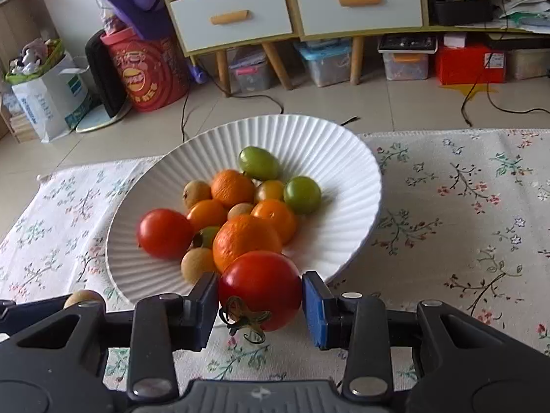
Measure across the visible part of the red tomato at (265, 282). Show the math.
Physical size ≈ 2.4 cm
Edges: (250, 310), (281, 255)
Size in pixels = √((281 − 250)² + (310 − 255)²) = 63 px
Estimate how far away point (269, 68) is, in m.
1.19
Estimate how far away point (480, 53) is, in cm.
89.8
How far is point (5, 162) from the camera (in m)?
1.49
